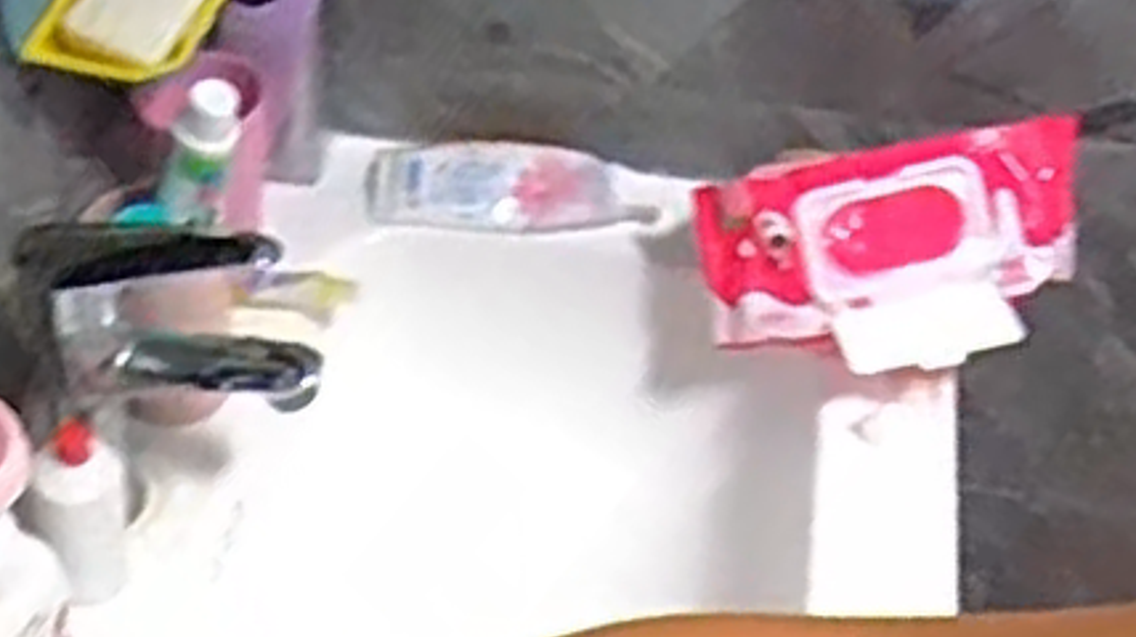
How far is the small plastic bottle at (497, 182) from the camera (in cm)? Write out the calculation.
Endpoints: (363, 193), (661, 193)
Real span ~ 17.3 cm
Apparent span = 661 - 363 = 298 px
Focal length ~ 1610 px
Depth = focal length * real span / apparent span = 1610 * 17.3 / 298 = 93.5 cm
